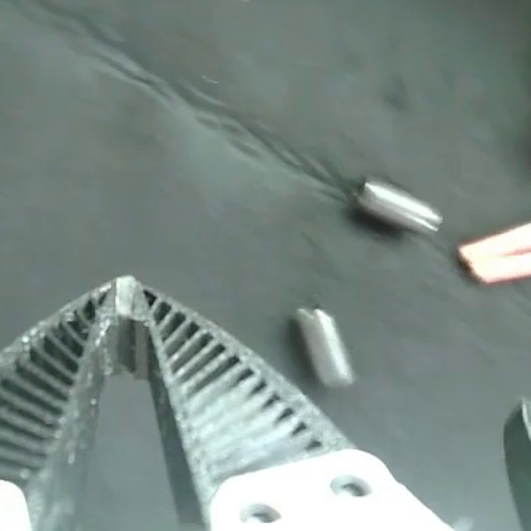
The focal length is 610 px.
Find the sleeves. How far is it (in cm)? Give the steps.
Position in the image: (324, 348)
Opposite edges: (310, 310), (340, 387)
Size in the image = √((340 - 310)² + (387 - 310)²) = 83 px
Physical size ≈ 3.6 cm
Depth = focal length × physical size / size in the image = 610 × 3.6 / 83 = 26.5 cm
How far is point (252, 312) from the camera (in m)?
0.279
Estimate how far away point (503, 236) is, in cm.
29.0
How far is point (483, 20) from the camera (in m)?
0.299
